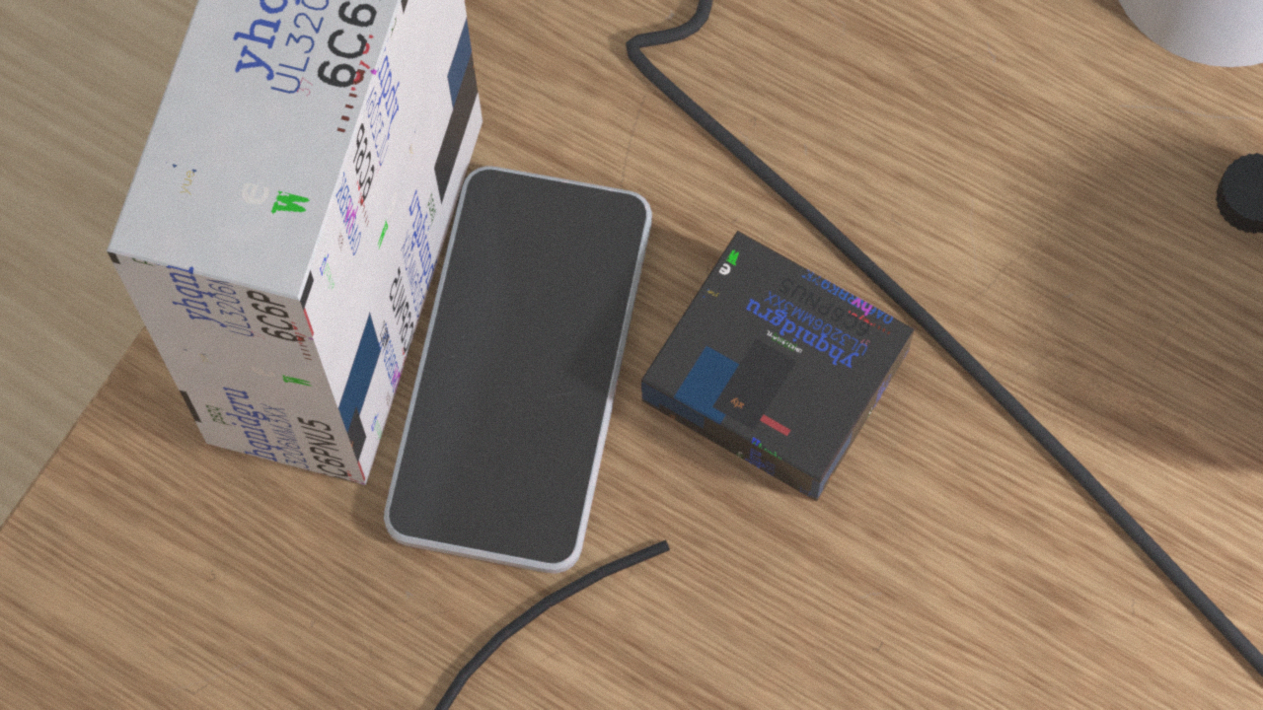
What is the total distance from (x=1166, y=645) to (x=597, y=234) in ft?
0.86

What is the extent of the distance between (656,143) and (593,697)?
222 millimetres

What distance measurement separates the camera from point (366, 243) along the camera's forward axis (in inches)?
35.84

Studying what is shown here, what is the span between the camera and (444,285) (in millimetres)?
1037

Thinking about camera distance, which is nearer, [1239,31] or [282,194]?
[282,194]

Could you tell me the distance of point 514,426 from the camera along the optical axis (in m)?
1.02

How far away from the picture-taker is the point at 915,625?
999 millimetres

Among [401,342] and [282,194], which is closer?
[282,194]

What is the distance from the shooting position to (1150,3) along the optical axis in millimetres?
1057

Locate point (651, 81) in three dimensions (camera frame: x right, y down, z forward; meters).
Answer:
(0.008, -0.108, 1.070)

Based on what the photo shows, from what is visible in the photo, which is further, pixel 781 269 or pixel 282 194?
pixel 781 269

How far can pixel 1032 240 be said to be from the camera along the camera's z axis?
3.442ft

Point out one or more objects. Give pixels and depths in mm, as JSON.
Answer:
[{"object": "phone", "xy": [519, 370], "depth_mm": 1025}]

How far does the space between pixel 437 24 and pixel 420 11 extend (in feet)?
0.11

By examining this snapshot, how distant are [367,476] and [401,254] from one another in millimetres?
94

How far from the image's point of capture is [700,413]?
1.00m

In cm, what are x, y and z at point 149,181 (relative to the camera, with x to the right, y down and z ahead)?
(-15.0, -5.4, 84.8)

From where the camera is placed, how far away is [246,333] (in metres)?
0.88
